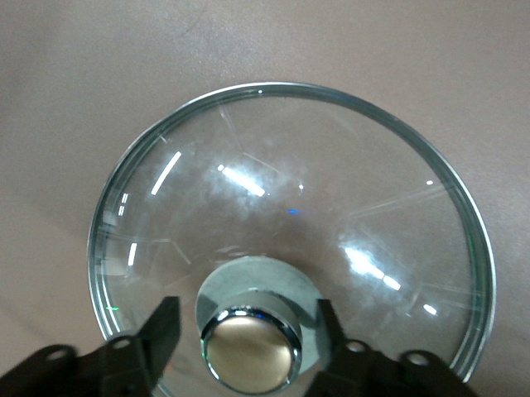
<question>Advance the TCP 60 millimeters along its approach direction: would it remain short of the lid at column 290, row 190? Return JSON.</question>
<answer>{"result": false}</answer>
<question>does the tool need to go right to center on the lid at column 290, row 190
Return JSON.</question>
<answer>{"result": true}</answer>
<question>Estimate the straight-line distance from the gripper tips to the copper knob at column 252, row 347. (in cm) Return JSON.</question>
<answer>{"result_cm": 2.8}</answer>
